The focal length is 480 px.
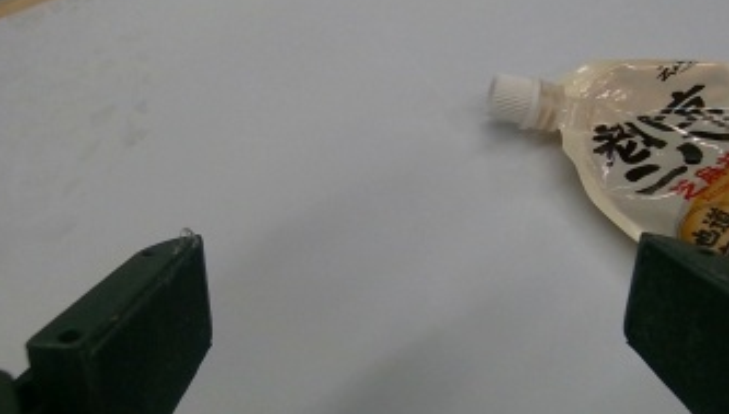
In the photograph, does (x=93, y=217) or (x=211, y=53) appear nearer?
(x=93, y=217)

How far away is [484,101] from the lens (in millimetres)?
211

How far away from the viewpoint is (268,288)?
169 mm

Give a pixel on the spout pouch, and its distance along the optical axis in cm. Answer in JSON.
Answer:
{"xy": [692, 185], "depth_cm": 15.5}

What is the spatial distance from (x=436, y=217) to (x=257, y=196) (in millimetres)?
74

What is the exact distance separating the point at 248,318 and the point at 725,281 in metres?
0.134

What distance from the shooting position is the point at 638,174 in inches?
6.62

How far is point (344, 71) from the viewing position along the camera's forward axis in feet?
0.782

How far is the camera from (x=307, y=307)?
162 mm

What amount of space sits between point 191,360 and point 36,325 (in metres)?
0.126

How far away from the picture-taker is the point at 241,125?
0.224 metres

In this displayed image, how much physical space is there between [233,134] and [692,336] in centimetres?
19.3

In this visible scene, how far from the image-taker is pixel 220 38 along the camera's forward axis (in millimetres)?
272

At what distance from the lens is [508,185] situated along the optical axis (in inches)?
7.14

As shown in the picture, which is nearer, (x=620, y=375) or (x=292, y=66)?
(x=620, y=375)

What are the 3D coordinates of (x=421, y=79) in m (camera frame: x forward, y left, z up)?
(0.226, -0.027, 0.060)

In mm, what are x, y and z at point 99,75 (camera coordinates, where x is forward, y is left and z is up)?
(266, 148, 73)

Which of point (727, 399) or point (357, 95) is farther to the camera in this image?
point (357, 95)
